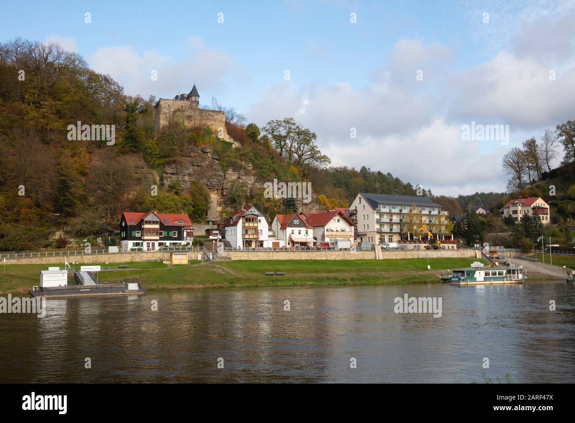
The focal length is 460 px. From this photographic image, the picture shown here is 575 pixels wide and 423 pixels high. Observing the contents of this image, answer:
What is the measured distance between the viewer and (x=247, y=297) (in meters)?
46.9

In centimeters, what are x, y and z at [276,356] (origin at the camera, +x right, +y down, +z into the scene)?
(-54, 723, 2284)

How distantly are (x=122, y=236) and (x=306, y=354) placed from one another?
59888mm

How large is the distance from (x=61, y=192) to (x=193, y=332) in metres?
59.5

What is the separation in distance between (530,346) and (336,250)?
5233 centimetres

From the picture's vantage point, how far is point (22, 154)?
7288 centimetres

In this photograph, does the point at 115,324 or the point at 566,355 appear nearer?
the point at 566,355

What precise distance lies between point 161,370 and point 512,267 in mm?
64077

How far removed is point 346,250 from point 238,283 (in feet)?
84.4

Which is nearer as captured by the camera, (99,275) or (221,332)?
(221,332)

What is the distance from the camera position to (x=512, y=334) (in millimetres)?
28438

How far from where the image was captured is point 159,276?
5684cm

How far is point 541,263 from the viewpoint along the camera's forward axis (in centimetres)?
7644

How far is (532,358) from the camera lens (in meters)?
22.4

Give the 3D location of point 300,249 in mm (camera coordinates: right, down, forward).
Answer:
(2168, 6284, 76250)

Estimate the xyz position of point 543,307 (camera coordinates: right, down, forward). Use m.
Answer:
(22.04, 8.29, 39.53)

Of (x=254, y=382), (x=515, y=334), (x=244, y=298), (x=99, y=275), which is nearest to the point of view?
(x=254, y=382)

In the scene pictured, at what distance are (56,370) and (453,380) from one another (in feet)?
56.0

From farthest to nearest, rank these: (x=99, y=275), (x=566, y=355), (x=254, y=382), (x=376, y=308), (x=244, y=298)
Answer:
(x=99, y=275) → (x=244, y=298) → (x=376, y=308) → (x=566, y=355) → (x=254, y=382)

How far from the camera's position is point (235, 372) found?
20031 millimetres

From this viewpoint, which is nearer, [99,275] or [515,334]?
[515,334]

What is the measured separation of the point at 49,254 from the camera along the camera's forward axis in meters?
63.0

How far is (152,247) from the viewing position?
75.8 meters
